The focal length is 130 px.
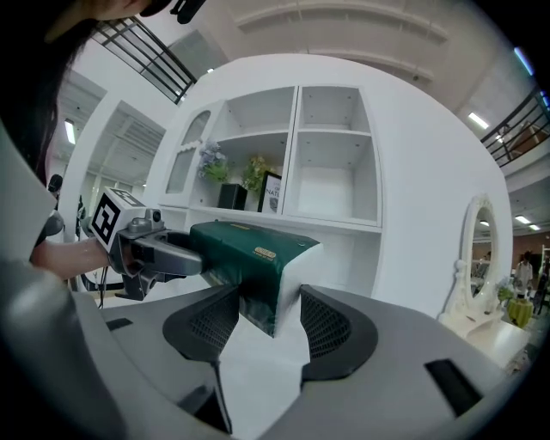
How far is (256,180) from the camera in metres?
0.58

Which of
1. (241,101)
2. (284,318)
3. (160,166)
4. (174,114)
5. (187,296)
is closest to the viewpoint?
(187,296)

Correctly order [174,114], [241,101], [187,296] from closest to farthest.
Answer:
[187,296]
[241,101]
[174,114]

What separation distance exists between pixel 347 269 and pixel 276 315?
0.55 m

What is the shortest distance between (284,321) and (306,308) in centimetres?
2.5

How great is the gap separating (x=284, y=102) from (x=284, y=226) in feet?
2.18

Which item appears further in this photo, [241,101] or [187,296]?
[241,101]

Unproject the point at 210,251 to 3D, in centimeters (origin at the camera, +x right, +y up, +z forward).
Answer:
(-6.2, -3.2, 11.9)

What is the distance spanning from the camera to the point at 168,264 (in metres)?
0.11

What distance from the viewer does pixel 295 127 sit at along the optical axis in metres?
0.42

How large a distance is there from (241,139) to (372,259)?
65.2cm

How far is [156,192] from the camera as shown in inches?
41.53

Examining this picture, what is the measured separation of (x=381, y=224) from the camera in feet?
0.98

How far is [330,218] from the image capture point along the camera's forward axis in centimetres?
34.3

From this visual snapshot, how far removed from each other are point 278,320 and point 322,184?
61.3 cm

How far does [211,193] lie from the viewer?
61.6cm

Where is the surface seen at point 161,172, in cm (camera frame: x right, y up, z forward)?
(-121.1, 49.9, 109.1)

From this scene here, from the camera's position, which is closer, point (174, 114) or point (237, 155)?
point (237, 155)

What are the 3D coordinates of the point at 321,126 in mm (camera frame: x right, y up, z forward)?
(283, 544, 648)

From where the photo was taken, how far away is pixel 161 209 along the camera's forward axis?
585mm

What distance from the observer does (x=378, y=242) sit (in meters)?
0.30

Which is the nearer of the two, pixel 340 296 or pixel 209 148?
pixel 340 296

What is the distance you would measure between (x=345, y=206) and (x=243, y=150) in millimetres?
549
